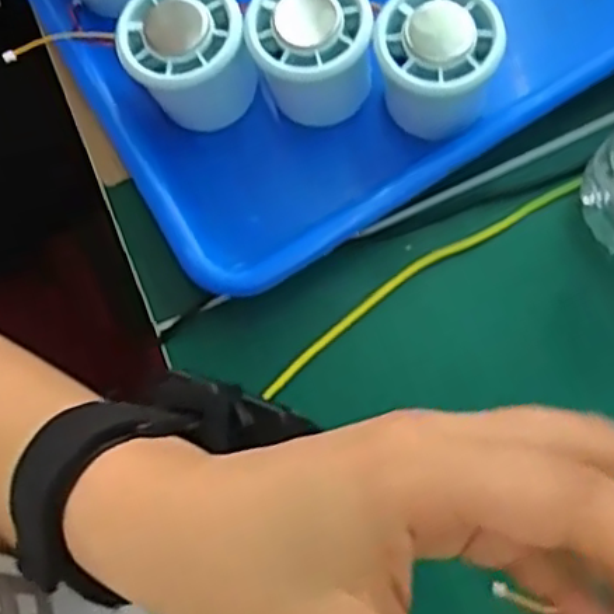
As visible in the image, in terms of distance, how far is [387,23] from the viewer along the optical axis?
33.6 cm

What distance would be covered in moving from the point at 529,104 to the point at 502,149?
0.107 feet

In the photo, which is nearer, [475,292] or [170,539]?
[170,539]

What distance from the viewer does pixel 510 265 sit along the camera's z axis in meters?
0.38

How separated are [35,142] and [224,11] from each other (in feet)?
1.27

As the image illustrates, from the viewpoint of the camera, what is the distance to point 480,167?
0.38 meters

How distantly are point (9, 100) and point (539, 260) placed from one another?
0.48m

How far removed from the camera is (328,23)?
33.8cm

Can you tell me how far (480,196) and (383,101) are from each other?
6.8 cm

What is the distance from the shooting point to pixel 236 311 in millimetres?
384

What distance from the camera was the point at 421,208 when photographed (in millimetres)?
382

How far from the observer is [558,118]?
1.228 feet

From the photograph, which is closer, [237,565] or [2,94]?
[237,565]

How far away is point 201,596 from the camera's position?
0.21 metres

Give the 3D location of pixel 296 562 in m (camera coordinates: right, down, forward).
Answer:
(-0.002, 0.060, 0.197)

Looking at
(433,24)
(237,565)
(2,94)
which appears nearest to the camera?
(237,565)

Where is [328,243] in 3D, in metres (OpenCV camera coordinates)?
(0.010, -0.029, 0.352)

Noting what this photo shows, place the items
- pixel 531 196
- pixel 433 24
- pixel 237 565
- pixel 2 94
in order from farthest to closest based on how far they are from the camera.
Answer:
pixel 2 94, pixel 531 196, pixel 433 24, pixel 237 565

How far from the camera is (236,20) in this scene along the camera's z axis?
0.35 metres

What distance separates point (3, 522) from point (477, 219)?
232 mm

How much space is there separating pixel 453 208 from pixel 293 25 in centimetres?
11.5

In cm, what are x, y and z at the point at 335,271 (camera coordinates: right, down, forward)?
(1.4, -1.8, 38.4)
